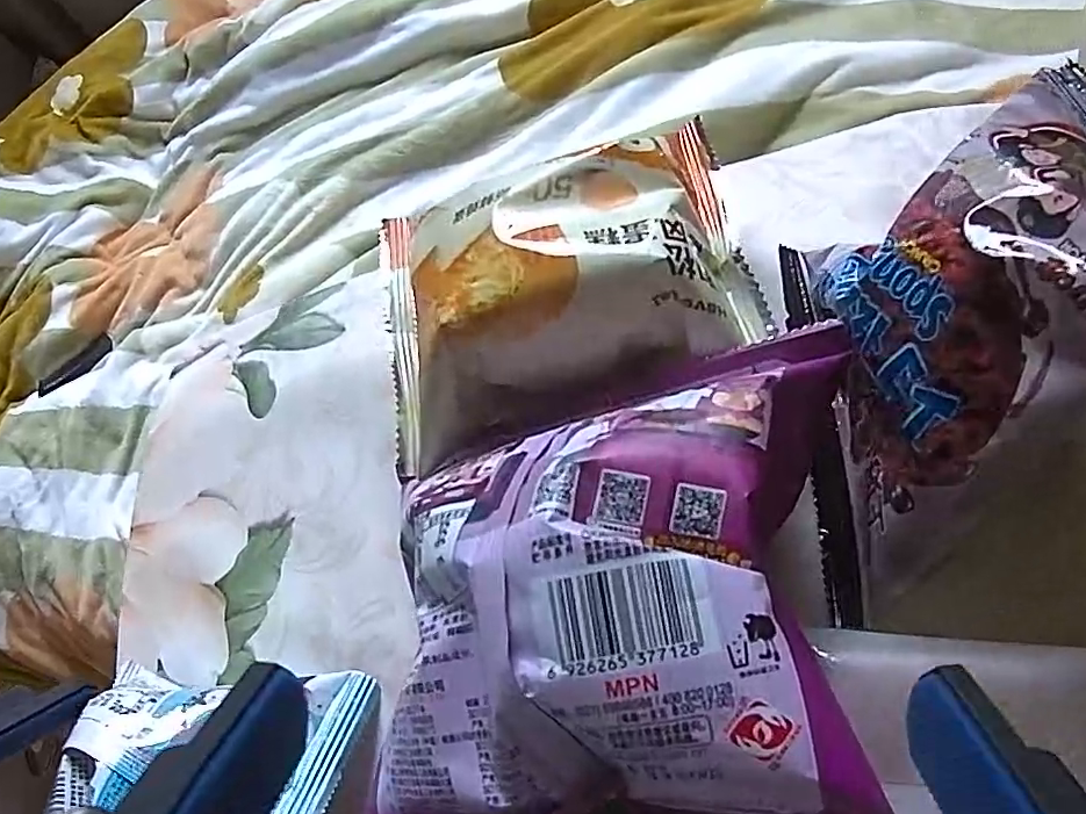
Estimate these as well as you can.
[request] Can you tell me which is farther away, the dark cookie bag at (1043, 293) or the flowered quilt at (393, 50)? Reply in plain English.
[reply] The flowered quilt is more distant.
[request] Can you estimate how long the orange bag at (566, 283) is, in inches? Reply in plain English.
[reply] It's about 3.9 in long.
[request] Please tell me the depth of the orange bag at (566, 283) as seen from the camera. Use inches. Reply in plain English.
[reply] Its depth is about 7.1 in.
